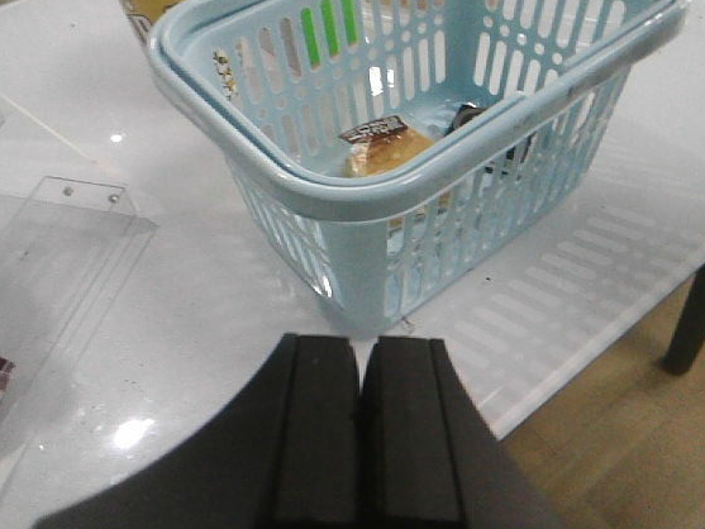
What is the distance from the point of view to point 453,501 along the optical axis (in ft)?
0.238

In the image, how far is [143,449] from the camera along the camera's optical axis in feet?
1.385

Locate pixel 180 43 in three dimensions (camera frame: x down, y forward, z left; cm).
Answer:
(-14.3, 40.0, 11.1)

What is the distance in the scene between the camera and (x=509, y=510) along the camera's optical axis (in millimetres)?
73

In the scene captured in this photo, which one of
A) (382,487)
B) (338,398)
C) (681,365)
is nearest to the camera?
(382,487)

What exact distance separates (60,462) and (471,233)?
31.6cm

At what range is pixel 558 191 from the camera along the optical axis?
501 mm

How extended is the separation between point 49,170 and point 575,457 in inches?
39.87

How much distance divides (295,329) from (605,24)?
320 mm

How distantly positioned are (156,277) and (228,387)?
123mm

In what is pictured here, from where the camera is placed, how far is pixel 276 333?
0.468 meters

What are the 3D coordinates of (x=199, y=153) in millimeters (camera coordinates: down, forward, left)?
(-107, 599, 148)

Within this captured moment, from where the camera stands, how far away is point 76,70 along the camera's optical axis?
698 millimetres

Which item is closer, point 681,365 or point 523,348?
point 523,348

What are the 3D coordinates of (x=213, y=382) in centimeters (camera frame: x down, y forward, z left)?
(8.4, 44.8, 9.9)

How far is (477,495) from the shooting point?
7.4 cm

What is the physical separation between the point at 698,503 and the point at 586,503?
0.625ft

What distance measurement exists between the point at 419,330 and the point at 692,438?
3.161 feet

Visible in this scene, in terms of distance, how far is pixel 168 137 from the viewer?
0.617m

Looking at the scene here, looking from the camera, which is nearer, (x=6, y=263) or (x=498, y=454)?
(x=498, y=454)

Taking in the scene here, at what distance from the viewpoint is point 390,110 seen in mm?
574

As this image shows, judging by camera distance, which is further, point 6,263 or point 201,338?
point 6,263

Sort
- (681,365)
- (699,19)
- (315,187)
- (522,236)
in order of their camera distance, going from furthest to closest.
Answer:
(681,365), (699,19), (522,236), (315,187)
